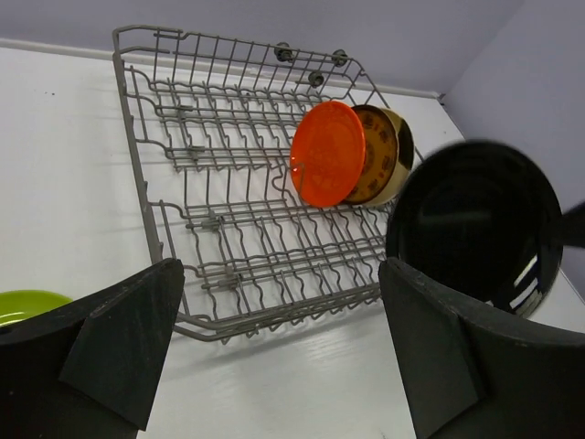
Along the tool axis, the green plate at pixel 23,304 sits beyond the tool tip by 7 cm.
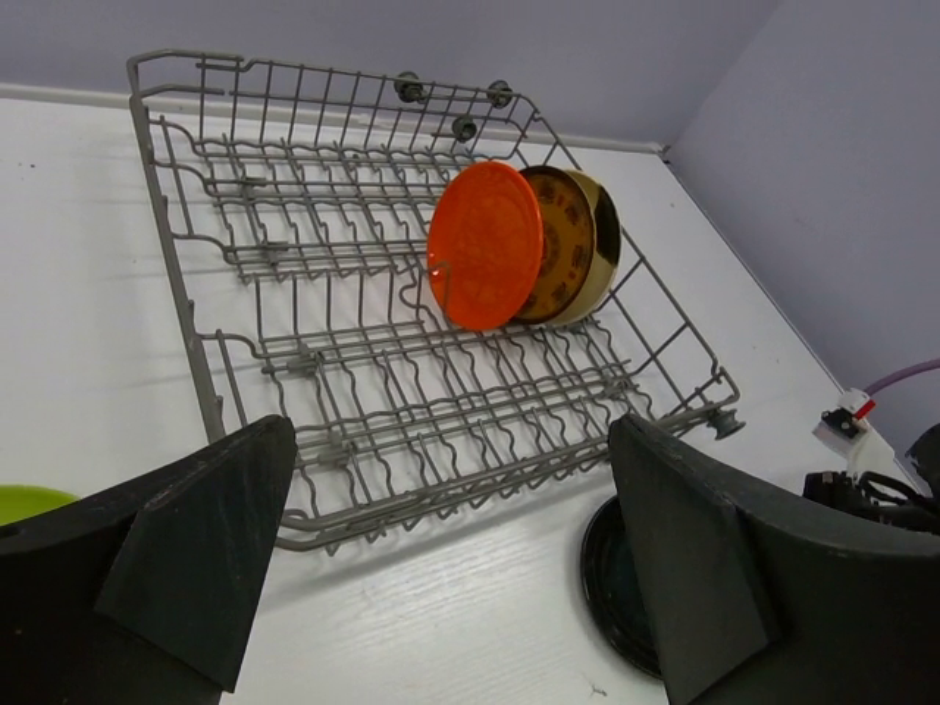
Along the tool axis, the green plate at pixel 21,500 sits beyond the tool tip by 6 cm.
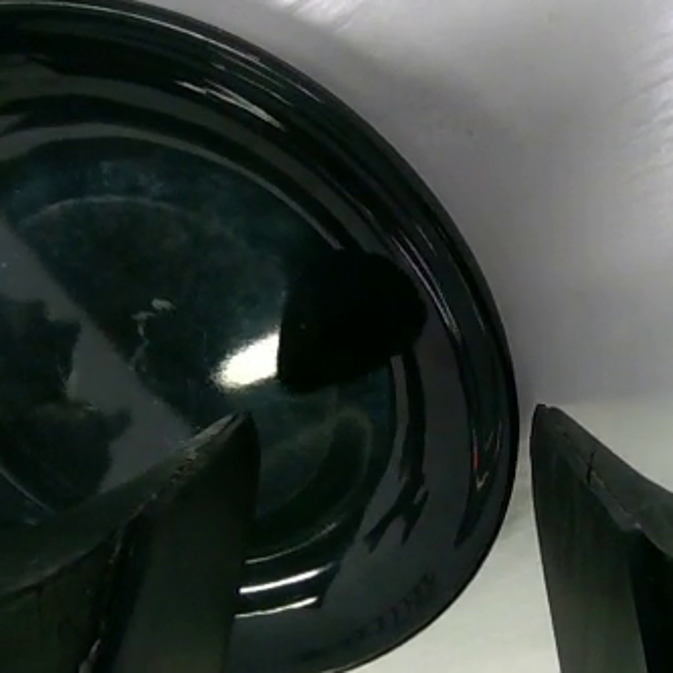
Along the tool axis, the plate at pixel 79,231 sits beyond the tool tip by 3 cm.
